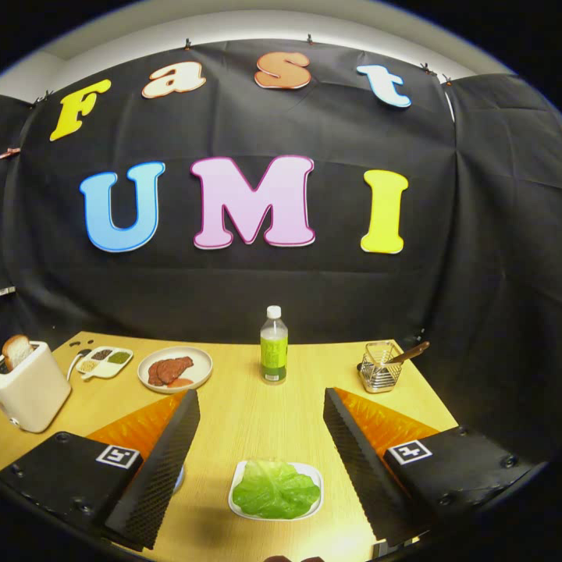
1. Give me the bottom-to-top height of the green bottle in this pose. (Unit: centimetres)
21.3
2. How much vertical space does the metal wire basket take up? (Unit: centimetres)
8.3
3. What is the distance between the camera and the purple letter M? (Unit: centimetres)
68.9
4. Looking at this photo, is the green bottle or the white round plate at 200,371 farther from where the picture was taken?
white round plate
